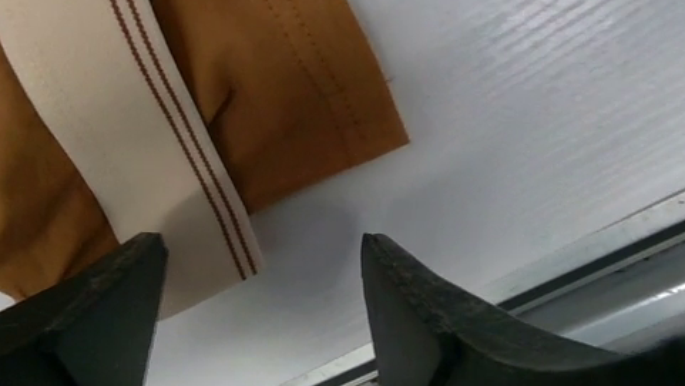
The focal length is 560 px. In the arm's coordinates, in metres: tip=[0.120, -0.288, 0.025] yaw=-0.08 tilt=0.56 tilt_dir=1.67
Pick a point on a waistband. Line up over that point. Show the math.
Waistband: pixel (93, 61)
Going straight down, the gripper lands at: (262, 240)
Offset right in the image ≈ -0.039 m
Offset up in the image ≈ 0.048 m
Image right, in the arm's axes = (cos(yaw), sin(yaw)) = (cos(-0.08), sin(-0.08)) = (0.997, -0.080)
Image up, in the arm's axes = (-sin(yaw), cos(yaw)) = (0.080, 0.997)
Move = offset right × image right + offset up × image up = -0.039 × (0.997, -0.080) + 0.048 × (0.080, 0.997) = (-0.035, 0.051) m
Target = tip + move = (0.120, -0.288) + (-0.035, 0.051) = (0.085, -0.237) m
Length of the move = √((-0.035)² + 0.051²) = 0.062 m
Lined up before moving (within 0.02 m)? 0.062 ≥ 0.02, so no
